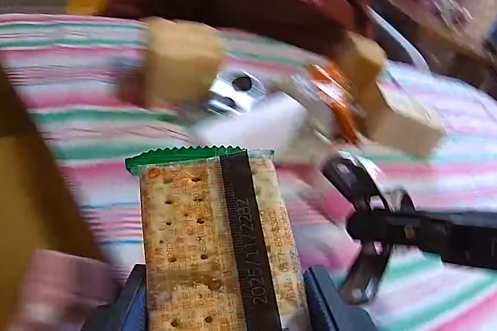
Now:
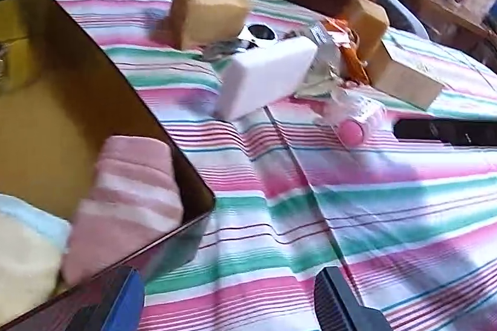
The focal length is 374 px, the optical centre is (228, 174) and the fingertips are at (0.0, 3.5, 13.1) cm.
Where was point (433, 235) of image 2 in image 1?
[430, 319]
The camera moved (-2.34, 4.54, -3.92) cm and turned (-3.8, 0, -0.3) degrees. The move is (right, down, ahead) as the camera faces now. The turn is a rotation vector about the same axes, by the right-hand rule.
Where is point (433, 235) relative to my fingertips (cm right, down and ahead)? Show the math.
Same point in image 1: (430, 319)
Lens distortion: too large to triangulate
Estimated depth ≈ 29.9 cm
Right of the camera ≈ 18.6 cm
Down from the camera ≈ 5.5 cm
Offset = (right, down, depth) - fingertips = (18.6, 5.5, 29.9) - (0.0, 3.5, 13.1) = (18.6, 2.0, 16.8) cm
Between the fingers? no
